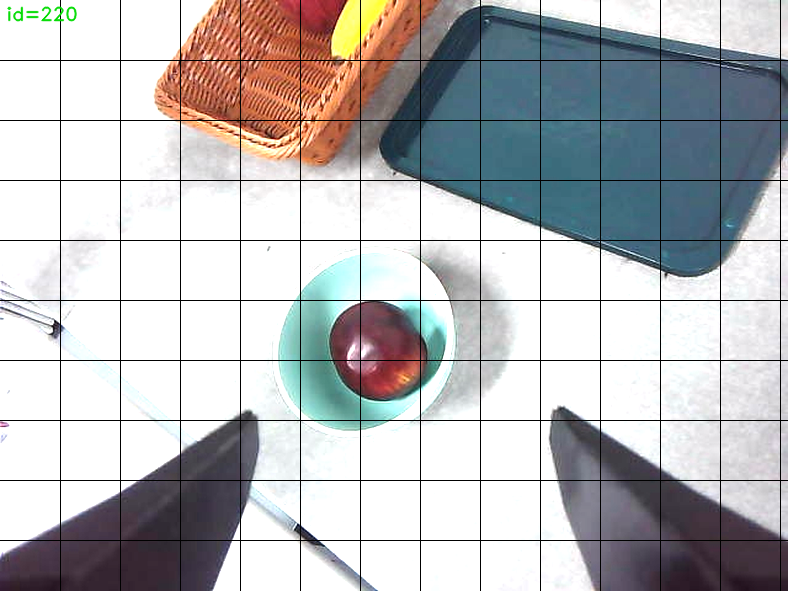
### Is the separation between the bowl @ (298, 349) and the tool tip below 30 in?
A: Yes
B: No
A

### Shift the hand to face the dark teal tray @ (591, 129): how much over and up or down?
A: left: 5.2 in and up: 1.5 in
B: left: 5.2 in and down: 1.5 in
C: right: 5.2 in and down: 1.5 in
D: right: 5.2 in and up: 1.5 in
D

